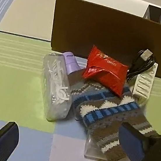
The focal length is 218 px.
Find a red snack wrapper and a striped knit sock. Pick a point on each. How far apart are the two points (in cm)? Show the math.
Red snack wrapper: pixel (103, 70), depth ≈ 29.3 cm
Striped knit sock: pixel (105, 118), depth ≈ 27.3 cm
Difference in the image plane ≈ 6.2 cm
Depth difference = 29.3 − 27.3 = 2.0 cm
Distance = √(difference in the image plane² + depth difference²) = √(6.2² + 2.0²) = 6.5 cm
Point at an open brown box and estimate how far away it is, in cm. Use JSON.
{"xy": [132, 51], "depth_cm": 35.9}
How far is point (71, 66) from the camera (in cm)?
34.8
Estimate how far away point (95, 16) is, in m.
0.32
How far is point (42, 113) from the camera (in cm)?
32.3
